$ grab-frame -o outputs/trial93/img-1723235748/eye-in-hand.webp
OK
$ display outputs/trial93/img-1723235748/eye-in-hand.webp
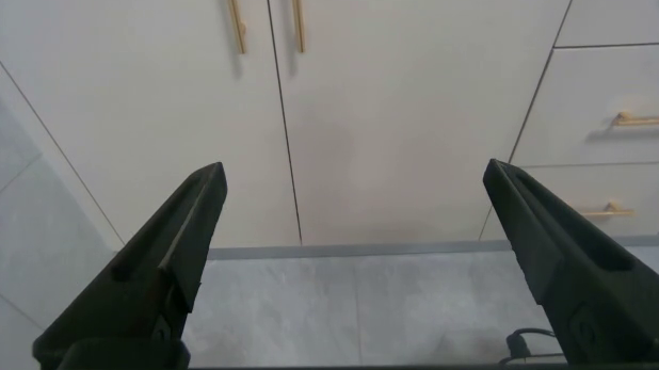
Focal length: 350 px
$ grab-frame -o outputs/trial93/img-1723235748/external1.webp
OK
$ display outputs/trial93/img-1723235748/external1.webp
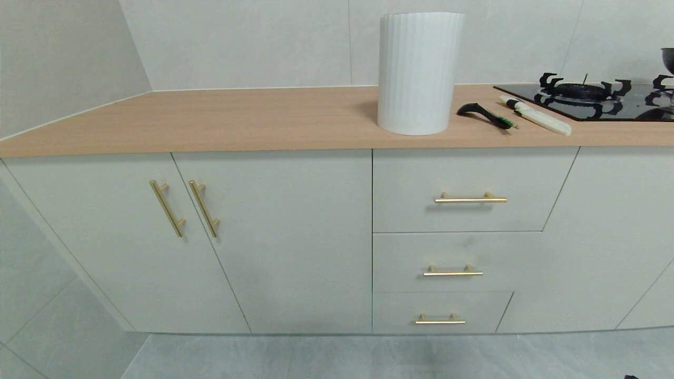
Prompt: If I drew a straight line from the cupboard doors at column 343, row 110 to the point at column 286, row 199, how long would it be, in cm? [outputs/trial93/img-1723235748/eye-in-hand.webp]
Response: 22 cm

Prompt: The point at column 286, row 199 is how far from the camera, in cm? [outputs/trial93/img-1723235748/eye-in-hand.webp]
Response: 67 cm

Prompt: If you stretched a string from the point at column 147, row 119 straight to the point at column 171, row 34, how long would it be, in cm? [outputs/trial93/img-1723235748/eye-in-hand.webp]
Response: 15 cm

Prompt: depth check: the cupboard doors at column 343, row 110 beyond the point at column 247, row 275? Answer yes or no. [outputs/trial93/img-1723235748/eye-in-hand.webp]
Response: no

